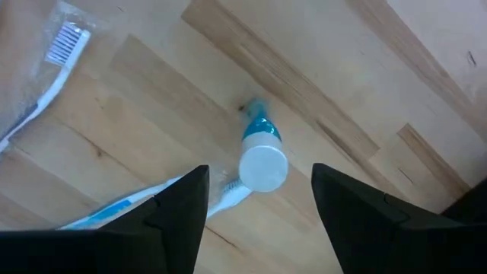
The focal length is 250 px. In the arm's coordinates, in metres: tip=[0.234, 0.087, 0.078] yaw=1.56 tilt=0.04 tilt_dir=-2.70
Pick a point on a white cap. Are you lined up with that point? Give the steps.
White cap: pixel (262, 167)
Going straight down, the gripper lands at: (263, 158)
Gap right in the image ≈ 0.000 m
Gap up in the image ≈ -0.005 m
Image right, in the arm's axes = (cos(yaw), sin(yaw)) = (cos(1.56), sin(1.56)) = (0.011, 1.000)
Image up, in the arm's axes = (-sin(yaw), cos(yaw)) = (-1.000, 0.011)
Move = gap right × image right + gap up × image up = 0.000 × (0.011, 1.000) + (-0.005) × (-1.000, 0.011) = (0.005, 0.000) m
Goal = tip + move = (0.234, 0.087) + (0.005, 0.000) = (0.239, 0.087) m
Length of the move = √(0.005² + 0.000²) = 0.005 m
Lined up (within 0.02 m)? 0.005 < 0.02, so yes
